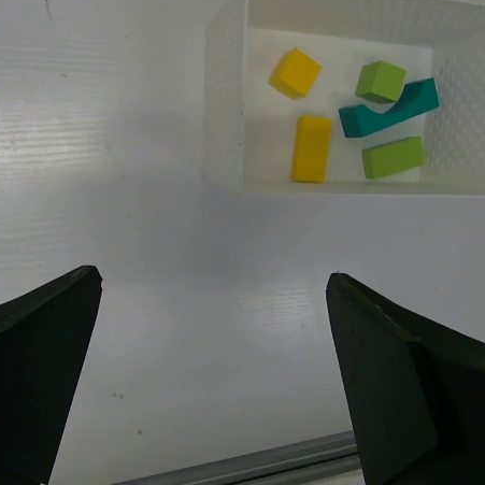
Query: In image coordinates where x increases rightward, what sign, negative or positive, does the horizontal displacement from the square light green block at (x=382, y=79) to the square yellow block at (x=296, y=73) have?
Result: negative
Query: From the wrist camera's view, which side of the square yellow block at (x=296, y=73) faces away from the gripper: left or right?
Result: right
